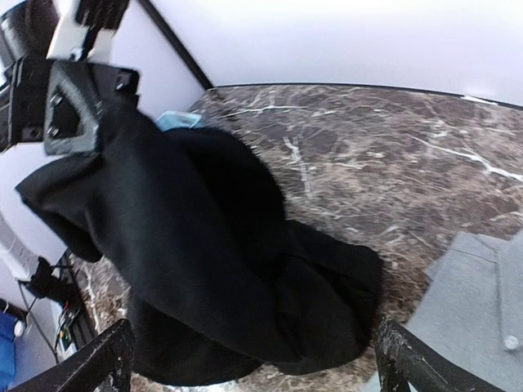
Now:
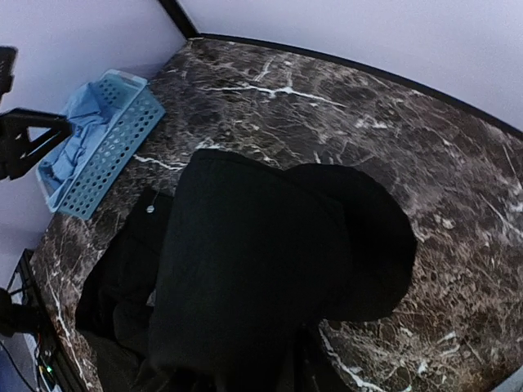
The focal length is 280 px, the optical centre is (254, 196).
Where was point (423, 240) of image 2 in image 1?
[360, 168]
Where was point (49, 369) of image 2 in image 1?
[68, 332]
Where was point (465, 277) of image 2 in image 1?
[398, 185]
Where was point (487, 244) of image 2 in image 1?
[414, 161]
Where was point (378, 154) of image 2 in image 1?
[326, 128]
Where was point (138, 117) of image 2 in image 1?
hidden
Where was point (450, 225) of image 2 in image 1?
[381, 156]
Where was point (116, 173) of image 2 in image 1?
hidden
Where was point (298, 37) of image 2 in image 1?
[279, 74]
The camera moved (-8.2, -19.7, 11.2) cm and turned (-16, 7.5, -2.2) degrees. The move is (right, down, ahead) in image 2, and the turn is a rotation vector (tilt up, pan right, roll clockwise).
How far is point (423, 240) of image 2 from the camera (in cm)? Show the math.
Same point in image 1: (360, 168)
Lens distortion: too large to triangulate
Depth by eye ≈ 27.5 cm
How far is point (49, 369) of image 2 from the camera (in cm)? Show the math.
Same point in image 1: (68, 332)
Lens distortion: too large to triangulate
Depth by eye ≈ 38.4 cm
